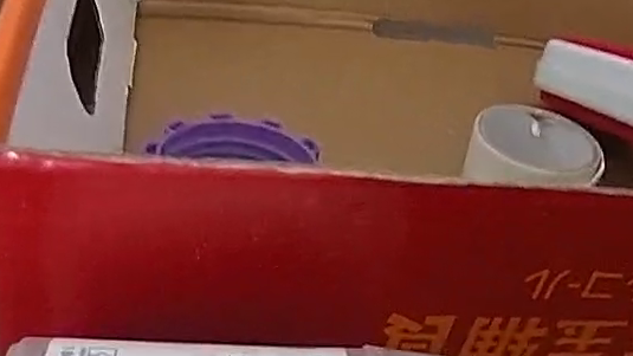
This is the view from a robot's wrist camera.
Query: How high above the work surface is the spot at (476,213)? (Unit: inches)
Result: Roughly 2.5 inches
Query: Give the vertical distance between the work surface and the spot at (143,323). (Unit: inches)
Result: Roughly 1.1 inches
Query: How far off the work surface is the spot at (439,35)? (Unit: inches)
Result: Roughly 0.0 inches
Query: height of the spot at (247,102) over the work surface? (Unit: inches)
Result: Roughly 0.0 inches
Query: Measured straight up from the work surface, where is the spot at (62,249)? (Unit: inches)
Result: Roughly 2.0 inches
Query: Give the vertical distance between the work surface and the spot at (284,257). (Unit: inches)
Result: Roughly 2.0 inches
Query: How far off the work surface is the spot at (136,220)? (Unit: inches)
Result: Roughly 2.3 inches
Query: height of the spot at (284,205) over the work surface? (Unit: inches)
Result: Roughly 2.5 inches
